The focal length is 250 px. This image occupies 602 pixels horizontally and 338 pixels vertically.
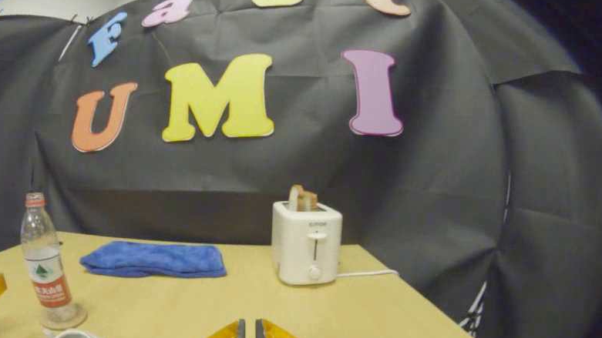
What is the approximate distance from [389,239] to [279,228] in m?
0.355

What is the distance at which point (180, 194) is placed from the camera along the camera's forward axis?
2.231 ft

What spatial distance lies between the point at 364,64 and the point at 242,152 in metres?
0.485

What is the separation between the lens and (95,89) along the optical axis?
0.734m

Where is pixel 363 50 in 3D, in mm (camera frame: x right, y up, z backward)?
(214, 432, -691)

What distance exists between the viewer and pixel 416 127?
0.657 m

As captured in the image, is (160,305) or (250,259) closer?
(160,305)

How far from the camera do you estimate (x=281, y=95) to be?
2.334 ft

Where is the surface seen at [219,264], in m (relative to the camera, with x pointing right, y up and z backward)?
(-0.185, -0.248, -0.509)

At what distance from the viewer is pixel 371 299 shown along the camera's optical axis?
1.286 ft

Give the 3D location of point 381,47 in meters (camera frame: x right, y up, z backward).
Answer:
(0.279, 0.457, -0.691)

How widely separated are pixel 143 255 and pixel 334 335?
19.36 inches

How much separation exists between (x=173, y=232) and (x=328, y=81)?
713mm

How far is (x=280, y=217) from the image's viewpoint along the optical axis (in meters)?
0.498

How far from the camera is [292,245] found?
458 millimetres

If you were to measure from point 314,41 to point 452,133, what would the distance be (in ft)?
1.748

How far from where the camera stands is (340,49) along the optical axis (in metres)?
0.717

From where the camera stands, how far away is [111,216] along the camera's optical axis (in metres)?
0.665

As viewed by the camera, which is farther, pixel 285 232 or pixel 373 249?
pixel 373 249

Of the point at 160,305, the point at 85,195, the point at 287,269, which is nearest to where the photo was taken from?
the point at 160,305

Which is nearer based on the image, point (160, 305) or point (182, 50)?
point (160, 305)

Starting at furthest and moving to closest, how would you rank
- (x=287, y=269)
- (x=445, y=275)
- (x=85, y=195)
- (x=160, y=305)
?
(x=85, y=195), (x=445, y=275), (x=287, y=269), (x=160, y=305)

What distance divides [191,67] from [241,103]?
26.0 centimetres
